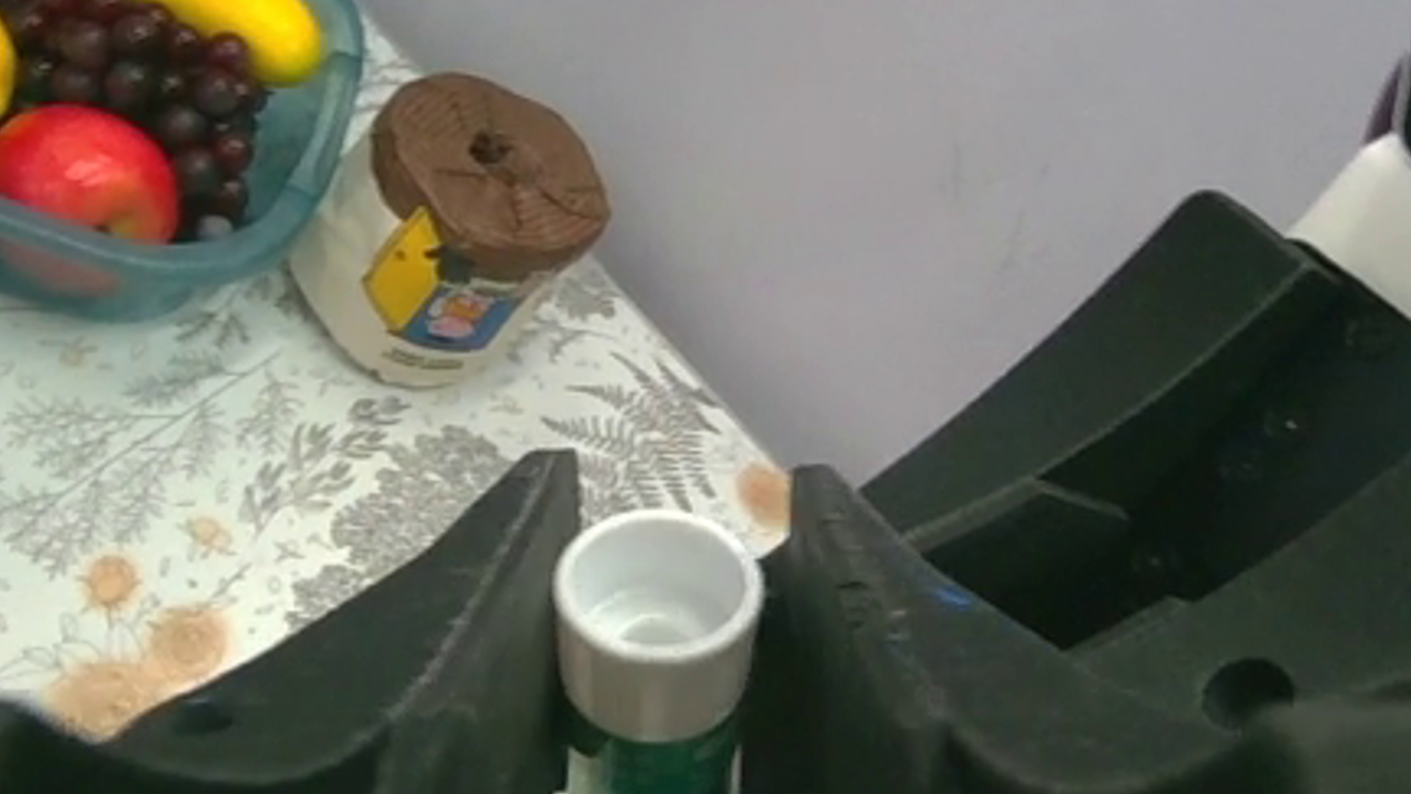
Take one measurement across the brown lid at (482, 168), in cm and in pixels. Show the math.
Physical size ≈ 11.1 cm
Endpoints: (386, 102), (590, 243)
Apparent size = √((590 − 386)² + (243 − 102)²) = 248 px
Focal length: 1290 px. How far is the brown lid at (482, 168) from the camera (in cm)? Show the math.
Distance = focal length × physical size / apparent size = 1290 × 11.1 / 248 = 57.7 cm
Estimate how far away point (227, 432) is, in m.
0.572
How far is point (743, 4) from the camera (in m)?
0.684
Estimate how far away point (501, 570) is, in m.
0.106
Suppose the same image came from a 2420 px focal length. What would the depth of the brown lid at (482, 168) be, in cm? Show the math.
Distance = focal length × physical size / apparent size = 2420 × 11.1 / 248 = 108.3 cm
